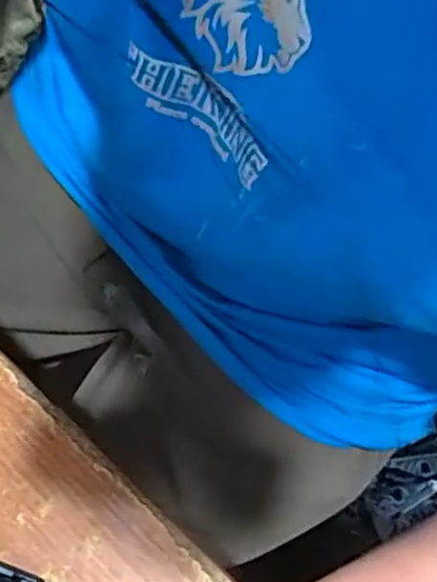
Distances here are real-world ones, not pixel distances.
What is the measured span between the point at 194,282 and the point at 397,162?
19.2 cm

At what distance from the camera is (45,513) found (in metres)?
0.300

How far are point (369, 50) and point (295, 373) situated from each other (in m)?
0.222

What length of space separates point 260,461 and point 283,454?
0.051 ft

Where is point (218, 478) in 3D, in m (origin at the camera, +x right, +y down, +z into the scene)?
(0.000, 0.112, 0.397)

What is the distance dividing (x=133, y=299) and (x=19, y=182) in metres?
0.118

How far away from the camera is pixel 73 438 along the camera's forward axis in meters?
0.311

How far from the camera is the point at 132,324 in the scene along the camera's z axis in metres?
0.440

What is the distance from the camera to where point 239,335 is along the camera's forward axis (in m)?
0.405

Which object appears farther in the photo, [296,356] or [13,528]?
[296,356]

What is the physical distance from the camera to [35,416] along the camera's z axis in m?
0.313

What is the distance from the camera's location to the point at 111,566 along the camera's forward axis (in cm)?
29.5

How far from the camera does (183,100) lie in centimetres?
29.5

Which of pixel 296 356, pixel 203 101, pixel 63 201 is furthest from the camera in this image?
pixel 63 201

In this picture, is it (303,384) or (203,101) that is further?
(303,384)

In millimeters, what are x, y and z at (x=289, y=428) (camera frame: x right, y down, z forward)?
(43, 85, 413)

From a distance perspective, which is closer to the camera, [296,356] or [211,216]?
[211,216]

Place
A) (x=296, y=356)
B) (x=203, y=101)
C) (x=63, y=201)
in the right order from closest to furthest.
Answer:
(x=203, y=101) → (x=296, y=356) → (x=63, y=201)

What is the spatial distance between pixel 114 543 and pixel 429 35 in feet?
0.780

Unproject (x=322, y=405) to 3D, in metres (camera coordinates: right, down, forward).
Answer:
(0.063, 0.070, 0.408)

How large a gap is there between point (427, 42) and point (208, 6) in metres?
0.091

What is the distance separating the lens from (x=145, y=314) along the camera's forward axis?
43.3cm

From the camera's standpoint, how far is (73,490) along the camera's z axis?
0.995 ft
